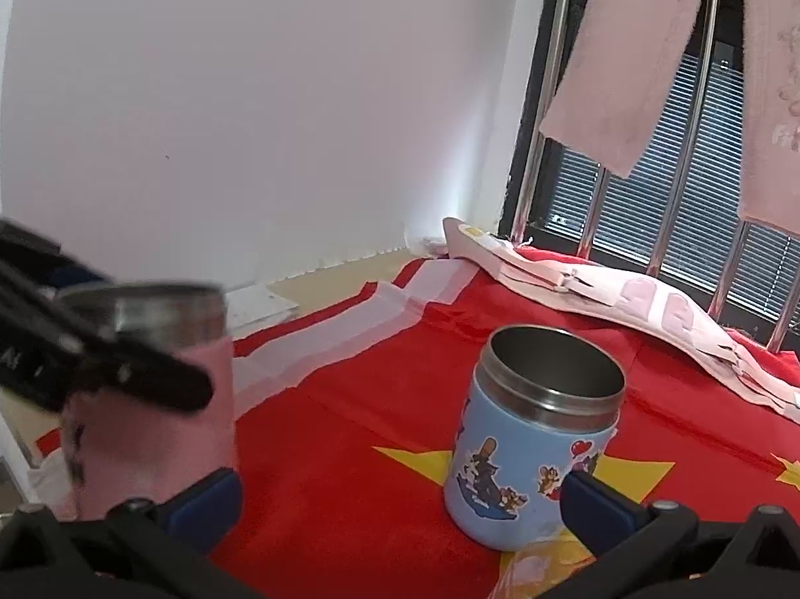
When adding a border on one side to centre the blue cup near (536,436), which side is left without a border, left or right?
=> left
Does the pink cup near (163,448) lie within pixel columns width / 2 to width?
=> no
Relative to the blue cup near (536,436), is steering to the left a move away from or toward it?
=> away from
